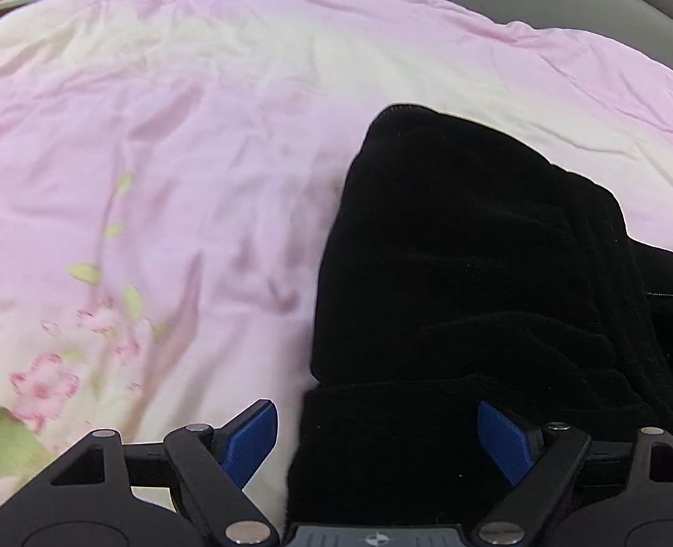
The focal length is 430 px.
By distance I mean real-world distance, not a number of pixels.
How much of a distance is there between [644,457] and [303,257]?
7.79 inches

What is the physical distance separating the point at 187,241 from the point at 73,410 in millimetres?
107

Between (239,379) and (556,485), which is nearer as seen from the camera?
(556,485)

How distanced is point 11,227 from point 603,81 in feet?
2.795

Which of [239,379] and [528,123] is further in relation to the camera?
[528,123]

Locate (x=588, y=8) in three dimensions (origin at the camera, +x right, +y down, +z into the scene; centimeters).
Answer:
(60.9, -68.7, 79.5)

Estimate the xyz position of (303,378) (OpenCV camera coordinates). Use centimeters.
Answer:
(-1.5, 4.8, 19.3)

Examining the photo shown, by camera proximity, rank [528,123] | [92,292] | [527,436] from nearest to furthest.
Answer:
1. [527,436]
2. [92,292]
3. [528,123]

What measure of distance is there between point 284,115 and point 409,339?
0.752 ft

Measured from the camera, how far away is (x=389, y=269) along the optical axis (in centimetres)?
18.8

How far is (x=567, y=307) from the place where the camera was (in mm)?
183

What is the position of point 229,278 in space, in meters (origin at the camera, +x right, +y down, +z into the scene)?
(-0.055, 0.002, 0.218)

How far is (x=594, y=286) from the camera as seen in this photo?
0.639ft

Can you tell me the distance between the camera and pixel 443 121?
0.229m

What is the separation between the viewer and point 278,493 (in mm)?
148

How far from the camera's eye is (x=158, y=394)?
0.553 feet

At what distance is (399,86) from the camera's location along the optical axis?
0.404 m

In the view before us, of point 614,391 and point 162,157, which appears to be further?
point 162,157

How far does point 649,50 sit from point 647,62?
0.265m

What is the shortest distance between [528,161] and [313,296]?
0.142 m

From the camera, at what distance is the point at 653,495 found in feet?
0.174

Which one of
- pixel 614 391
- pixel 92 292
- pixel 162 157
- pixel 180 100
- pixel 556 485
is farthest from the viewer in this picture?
pixel 180 100

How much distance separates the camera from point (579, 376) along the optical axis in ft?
0.515
